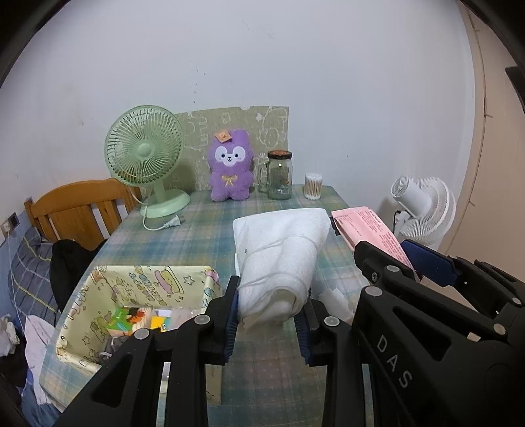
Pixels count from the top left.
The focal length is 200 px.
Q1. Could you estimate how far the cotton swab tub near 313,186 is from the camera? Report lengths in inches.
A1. 23.2 inches

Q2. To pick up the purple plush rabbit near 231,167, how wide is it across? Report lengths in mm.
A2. 127 millimetres

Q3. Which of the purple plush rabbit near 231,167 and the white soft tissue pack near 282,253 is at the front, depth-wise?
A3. The white soft tissue pack

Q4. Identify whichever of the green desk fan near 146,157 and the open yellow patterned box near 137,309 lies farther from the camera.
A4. The green desk fan

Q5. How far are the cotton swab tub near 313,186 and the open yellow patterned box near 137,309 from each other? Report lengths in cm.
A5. 54.5 centimetres

